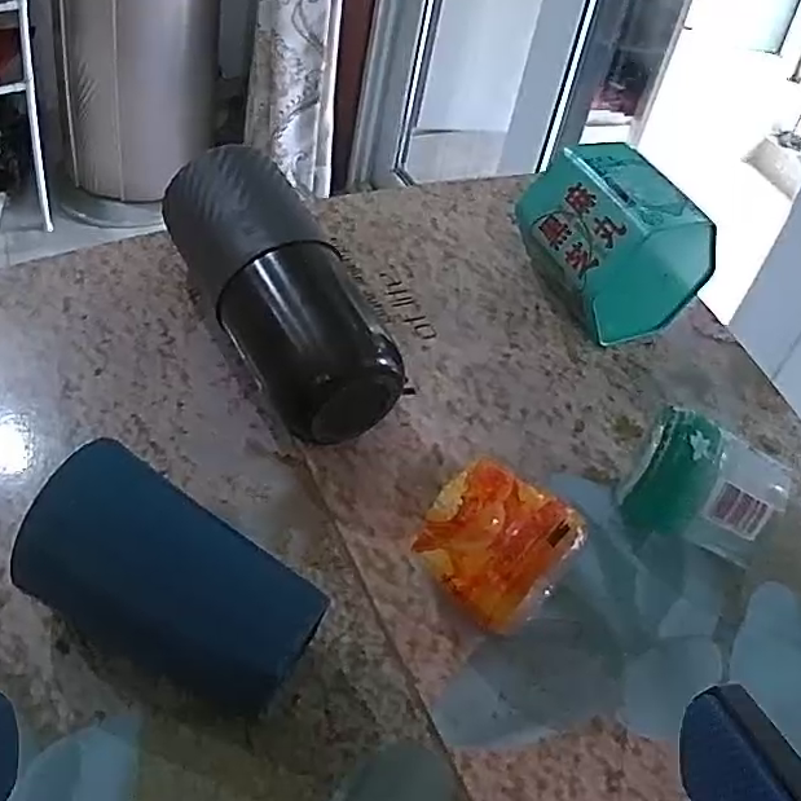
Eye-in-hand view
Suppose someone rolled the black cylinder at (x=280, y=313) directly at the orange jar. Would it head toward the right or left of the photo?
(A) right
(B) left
A
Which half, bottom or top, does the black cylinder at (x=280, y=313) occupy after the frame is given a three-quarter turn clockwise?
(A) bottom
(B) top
A
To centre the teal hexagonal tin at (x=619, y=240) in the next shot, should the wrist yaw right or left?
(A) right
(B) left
A
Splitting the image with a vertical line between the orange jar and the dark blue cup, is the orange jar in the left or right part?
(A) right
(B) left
A
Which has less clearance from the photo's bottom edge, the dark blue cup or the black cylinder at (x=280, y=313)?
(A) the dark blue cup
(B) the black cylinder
A
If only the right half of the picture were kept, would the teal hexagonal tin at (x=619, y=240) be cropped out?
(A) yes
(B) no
B
